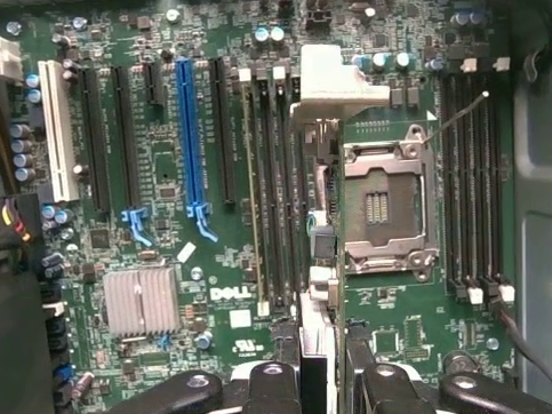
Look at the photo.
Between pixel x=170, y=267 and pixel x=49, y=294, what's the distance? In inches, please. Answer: 3 inches.
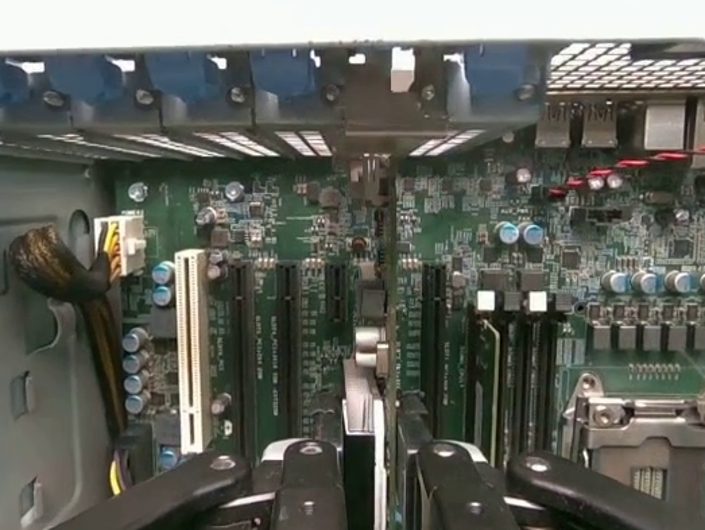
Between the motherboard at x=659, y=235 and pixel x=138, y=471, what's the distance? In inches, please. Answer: 9 inches.
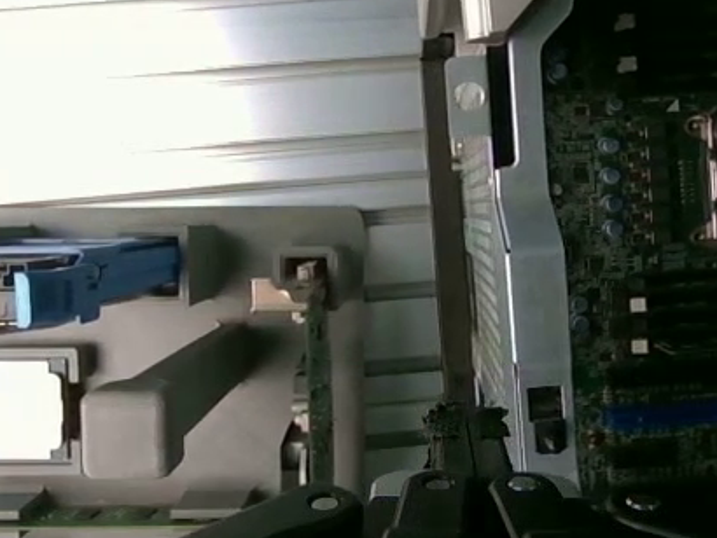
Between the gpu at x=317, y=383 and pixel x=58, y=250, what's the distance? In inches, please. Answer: 5 inches.
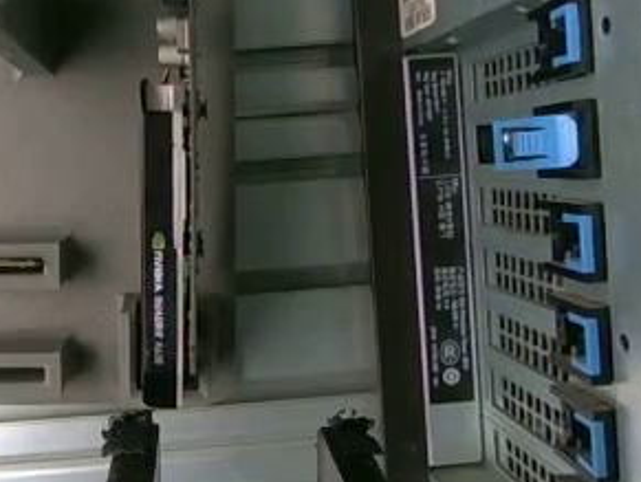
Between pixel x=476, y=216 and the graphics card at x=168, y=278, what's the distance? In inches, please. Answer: 5 inches.
